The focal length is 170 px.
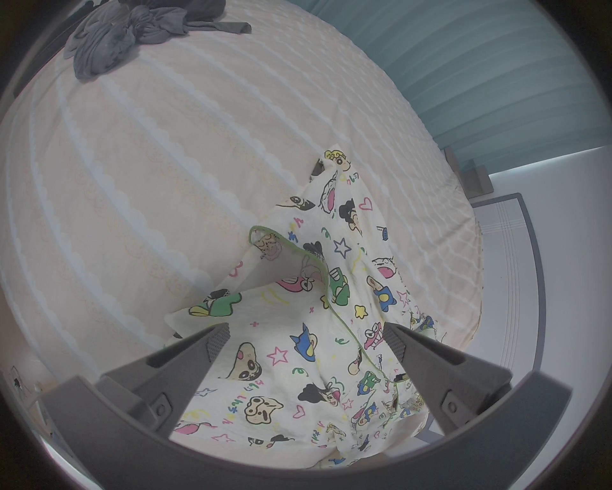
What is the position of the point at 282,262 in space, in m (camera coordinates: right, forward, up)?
(-0.024, 0.173, -0.019)

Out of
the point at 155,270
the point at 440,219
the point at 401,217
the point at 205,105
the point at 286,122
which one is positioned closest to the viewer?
the point at 155,270

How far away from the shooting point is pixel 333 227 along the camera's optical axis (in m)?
0.209

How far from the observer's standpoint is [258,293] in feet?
0.494

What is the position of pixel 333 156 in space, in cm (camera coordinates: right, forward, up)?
(4.3, 23.0, 13.4)

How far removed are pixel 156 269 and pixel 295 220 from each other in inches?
5.82

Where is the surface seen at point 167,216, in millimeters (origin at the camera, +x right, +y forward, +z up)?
(-130, 127, 26)

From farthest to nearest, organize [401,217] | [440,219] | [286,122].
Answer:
[440,219]
[401,217]
[286,122]

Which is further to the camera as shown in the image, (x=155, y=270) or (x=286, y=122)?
(x=286, y=122)

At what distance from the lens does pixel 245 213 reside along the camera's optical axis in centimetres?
16.5

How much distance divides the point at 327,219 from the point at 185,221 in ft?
0.519

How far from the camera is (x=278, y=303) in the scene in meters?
0.156

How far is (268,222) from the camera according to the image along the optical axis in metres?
0.173

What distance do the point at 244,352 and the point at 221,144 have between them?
0.218 metres

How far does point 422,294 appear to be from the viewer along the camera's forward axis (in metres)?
0.329

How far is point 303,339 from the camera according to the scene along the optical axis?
6.28 inches

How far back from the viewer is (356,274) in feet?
0.716

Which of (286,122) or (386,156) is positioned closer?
(286,122)

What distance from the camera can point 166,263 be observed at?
0.399ft

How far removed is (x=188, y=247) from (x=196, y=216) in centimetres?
3.1

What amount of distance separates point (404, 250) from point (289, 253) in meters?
0.262

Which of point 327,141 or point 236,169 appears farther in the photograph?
point 327,141

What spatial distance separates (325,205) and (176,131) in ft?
0.662
